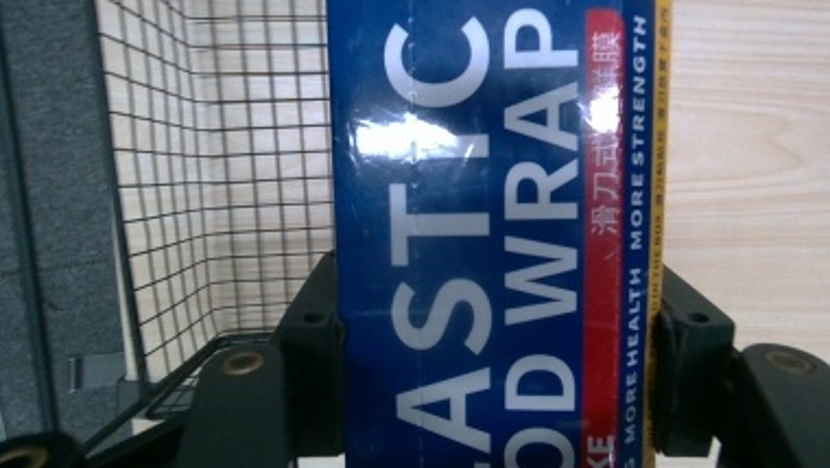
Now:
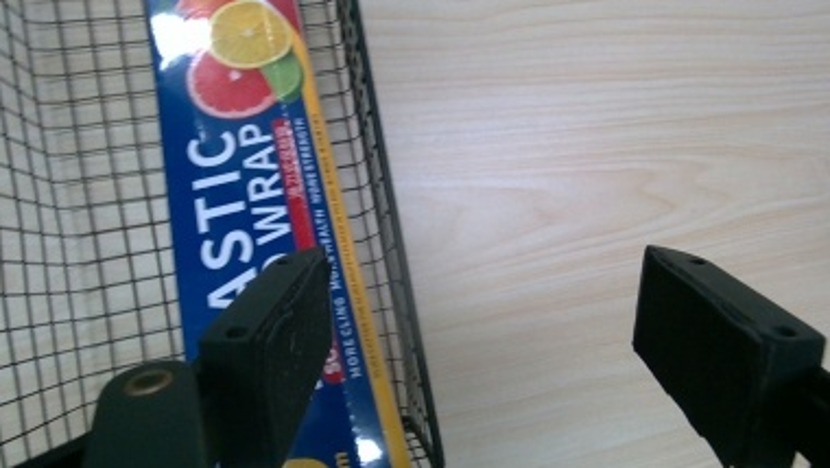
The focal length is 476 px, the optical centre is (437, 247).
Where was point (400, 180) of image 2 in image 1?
hidden
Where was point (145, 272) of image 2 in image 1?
[263, 147]
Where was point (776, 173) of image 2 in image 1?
out of view
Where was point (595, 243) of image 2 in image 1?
[704, 188]
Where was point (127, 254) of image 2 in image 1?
[249, 128]
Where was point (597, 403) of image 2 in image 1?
hidden
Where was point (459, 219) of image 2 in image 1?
hidden
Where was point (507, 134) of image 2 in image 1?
hidden
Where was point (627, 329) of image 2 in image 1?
[715, 279]
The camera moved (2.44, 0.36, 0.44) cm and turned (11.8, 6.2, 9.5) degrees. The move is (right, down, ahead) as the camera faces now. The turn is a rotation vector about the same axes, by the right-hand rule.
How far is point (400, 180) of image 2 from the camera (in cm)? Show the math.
In image 1: hidden, so can't triangulate
Depth by eye ≈ 25.4 cm
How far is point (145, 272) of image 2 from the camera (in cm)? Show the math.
In image 1: (263, 147)
Lens distortion: small
With the camera's turn undone = (263, 147) rotated by (-11.8, -6.2, -9.5) degrees = (199, 279)
Parallax in x = 199 - 145 = 54 px
Pixels from centre = 199 - 437 = -238 px
Depth = (focal length * move right - pixels from centre * move ahead) / parallax = (476 * 2.44 - (-238) * 0.44) / 54 = (1161.44 - (-104.72)) / 54 = 1266.16 / 54 = 23.4 cm
